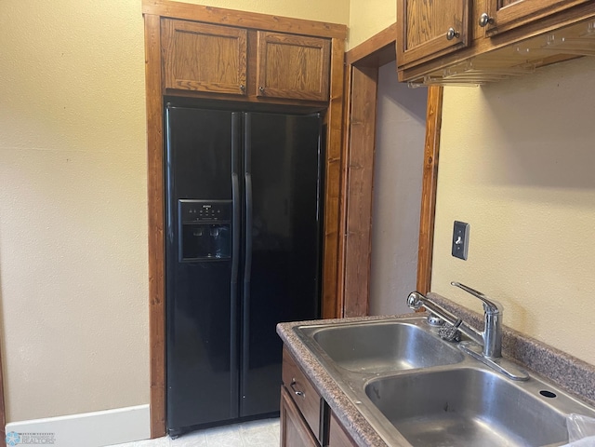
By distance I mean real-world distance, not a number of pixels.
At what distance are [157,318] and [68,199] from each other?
0.78 meters

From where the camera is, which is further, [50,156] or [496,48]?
[50,156]

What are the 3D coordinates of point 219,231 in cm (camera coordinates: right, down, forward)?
(-43, 4, 237)

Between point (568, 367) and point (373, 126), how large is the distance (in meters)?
1.71

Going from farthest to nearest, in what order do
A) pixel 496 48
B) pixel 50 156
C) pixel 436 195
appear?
pixel 50 156, pixel 436 195, pixel 496 48

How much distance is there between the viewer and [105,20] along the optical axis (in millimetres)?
2145

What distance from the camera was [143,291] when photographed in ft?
7.75

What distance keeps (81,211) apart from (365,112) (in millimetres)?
1653

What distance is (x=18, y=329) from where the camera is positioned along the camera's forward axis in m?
2.20

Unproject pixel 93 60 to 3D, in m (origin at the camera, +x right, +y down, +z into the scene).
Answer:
(-1.03, -0.82, 2.15)

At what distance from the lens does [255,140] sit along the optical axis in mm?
2334

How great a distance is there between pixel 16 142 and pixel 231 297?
4.37 feet

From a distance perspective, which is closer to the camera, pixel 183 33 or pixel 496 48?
pixel 496 48

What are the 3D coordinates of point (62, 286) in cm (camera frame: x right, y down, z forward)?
(-123, 33, 223)

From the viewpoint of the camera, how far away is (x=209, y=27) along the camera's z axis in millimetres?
2240

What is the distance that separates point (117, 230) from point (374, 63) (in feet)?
5.51

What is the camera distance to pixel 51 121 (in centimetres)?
213

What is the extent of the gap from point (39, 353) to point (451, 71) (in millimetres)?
2338

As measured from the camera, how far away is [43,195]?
216 centimetres

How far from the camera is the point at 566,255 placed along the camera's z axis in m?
1.14

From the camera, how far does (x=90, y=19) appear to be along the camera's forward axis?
212cm

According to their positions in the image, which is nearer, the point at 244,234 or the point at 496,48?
the point at 496,48

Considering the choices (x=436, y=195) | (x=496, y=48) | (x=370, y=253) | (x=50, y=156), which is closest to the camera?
(x=496, y=48)
